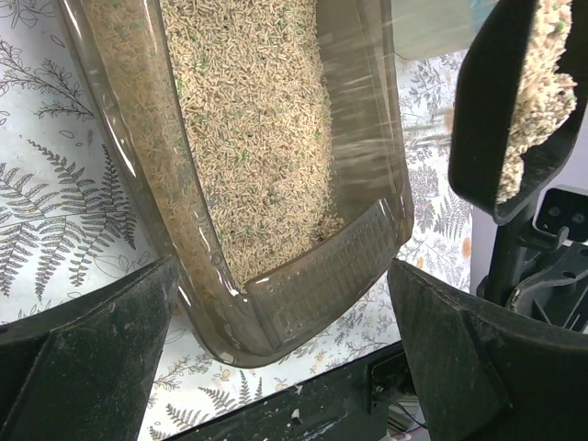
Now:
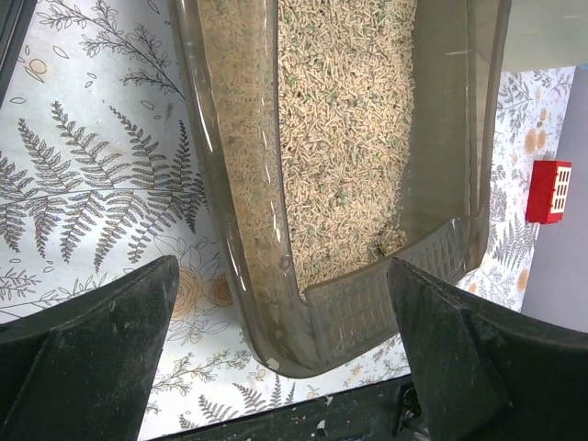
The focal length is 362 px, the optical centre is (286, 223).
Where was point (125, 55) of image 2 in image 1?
[36, 90]
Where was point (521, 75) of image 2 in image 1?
[429, 62]
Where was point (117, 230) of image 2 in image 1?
[54, 257]
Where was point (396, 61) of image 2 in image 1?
[306, 63]
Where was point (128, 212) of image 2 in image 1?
[63, 238]
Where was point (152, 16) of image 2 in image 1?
[58, 51]
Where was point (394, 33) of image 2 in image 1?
[299, 38]
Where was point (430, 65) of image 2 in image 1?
[337, 63]
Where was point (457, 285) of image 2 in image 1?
[405, 261]
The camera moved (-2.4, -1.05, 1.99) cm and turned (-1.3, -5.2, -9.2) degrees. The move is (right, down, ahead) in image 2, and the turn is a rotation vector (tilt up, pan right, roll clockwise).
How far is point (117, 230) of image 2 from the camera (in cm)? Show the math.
Same point in image 1: (54, 257)
Lens distortion: small
Without the rotation = (54, 257) rotated by (1.3, 5.2, 9.2) degrees = (96, 214)
Disparity in x = 96 - 117 = -21 px
Pixels from centre = 96 - 286 = -190 px
Depth = (focal length × move right - pixels from centre × move ahead) / disparity = (362 × (-2.4) - (-190) × 1.99) / (-21) = (-868.8 - (-378.1)) / (-21) = -490.7 / (-21) = 23.4 cm
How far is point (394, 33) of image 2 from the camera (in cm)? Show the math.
Same point in image 1: (299, 38)
Lens distortion: small
Without the rotation = (299, 38) rotated by (1.3, 5.2, 9.2) degrees = (363, 33)
Disparity in x = 363 - 394 = -31 px
Pixels from centre = 363 - 286 = 77 px
Depth = (focal length × move right - pixels from centre × move ahead) / disparity = (362 × (-2.4) - 77 × 1.99) / (-31) = (-868.8 - 153.23) / (-31) = -1022.03 / (-31) = 33.0 cm
